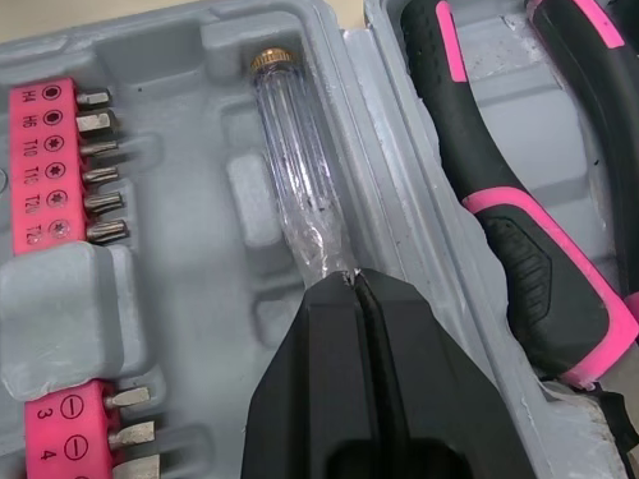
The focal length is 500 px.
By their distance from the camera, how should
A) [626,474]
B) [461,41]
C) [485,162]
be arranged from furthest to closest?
1. [461,41]
2. [485,162]
3. [626,474]

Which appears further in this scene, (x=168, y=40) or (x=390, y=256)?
(x=168, y=40)

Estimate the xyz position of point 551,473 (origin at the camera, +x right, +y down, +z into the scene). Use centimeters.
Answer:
(4.4, 4.4, 9.4)

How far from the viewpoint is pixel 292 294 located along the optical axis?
0.116 metres

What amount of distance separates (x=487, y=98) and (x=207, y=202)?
7.8 centimetres

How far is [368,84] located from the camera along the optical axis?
0.126 meters

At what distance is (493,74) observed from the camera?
136 millimetres

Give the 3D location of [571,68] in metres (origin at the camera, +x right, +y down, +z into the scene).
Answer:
(0.067, -0.045, 0.133)

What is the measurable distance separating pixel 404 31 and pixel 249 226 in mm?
70

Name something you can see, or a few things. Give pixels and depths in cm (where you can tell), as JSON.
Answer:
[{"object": "open tool case", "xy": [182, 60], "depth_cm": 13.5}, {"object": "clear-handled screwdriver", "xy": [295, 175]}]

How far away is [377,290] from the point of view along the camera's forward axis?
90mm

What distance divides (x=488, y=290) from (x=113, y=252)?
0.084m

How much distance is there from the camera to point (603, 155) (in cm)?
12.5

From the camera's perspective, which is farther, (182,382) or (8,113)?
(8,113)

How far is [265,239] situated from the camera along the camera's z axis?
0.116 meters

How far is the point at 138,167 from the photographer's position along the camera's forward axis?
12.5 cm

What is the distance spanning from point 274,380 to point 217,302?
1.87 inches

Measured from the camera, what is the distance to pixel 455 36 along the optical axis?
0.130m
